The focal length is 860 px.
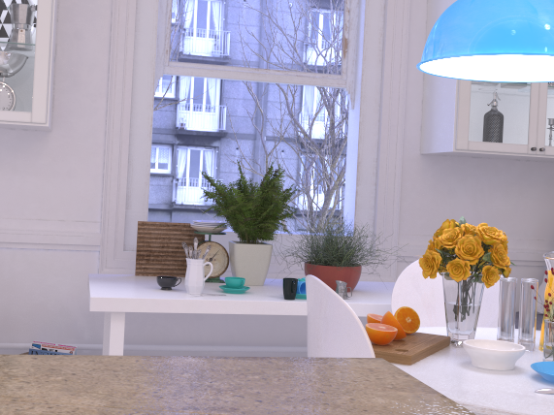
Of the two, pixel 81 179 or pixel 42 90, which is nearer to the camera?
pixel 42 90

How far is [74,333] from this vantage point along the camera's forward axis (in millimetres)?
3967

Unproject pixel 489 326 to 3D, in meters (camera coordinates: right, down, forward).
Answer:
(0.71, 0.40, 2.91)

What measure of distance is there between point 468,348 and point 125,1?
8.42 ft

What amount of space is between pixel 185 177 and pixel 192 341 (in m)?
3.45

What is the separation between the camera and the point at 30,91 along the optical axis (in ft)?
11.5

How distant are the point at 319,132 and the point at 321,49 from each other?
10.9ft

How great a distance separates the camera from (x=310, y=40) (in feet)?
14.2

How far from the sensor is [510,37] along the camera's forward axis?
2261 mm

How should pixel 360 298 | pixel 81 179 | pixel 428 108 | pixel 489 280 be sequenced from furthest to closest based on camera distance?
pixel 428 108 > pixel 81 179 > pixel 360 298 > pixel 489 280

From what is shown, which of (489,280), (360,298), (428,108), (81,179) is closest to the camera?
(489,280)

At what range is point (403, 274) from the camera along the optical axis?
307 cm

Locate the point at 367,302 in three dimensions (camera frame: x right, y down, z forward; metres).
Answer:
(0.34, 0.35, 3.25)

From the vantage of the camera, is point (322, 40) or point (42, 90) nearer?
point (42, 90)

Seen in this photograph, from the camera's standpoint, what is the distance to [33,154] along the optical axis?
390 cm

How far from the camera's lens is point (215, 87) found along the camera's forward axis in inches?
293

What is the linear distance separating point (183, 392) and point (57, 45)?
11.0 ft

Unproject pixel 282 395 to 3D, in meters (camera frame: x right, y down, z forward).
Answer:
(0.01, 0.17, 0.81)

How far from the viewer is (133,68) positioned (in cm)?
402

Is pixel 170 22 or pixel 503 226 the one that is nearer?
pixel 170 22

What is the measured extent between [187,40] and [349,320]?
2.71 metres

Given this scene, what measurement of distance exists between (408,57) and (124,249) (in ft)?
5.54

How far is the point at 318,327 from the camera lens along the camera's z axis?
186cm
